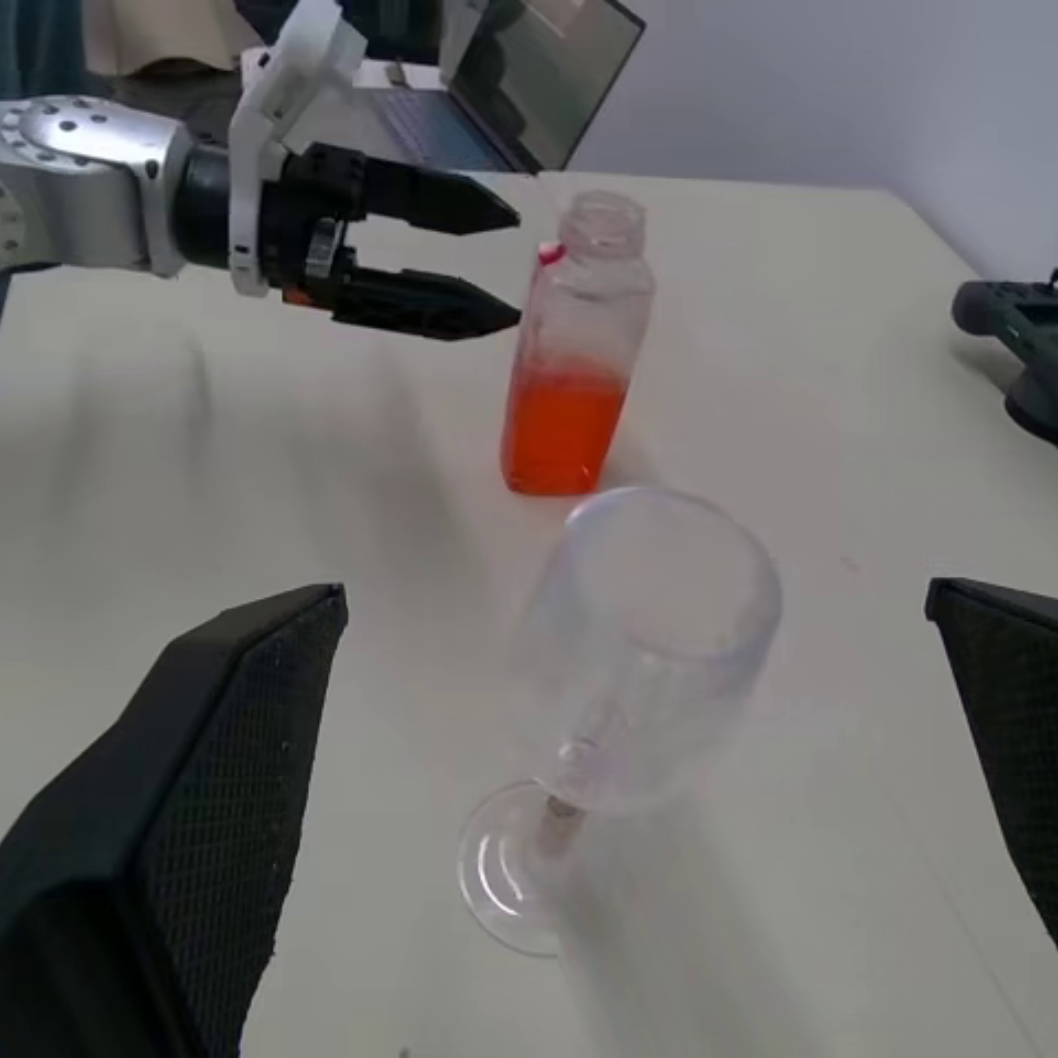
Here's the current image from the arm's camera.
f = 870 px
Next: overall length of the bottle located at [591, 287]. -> 16.1 centimetres
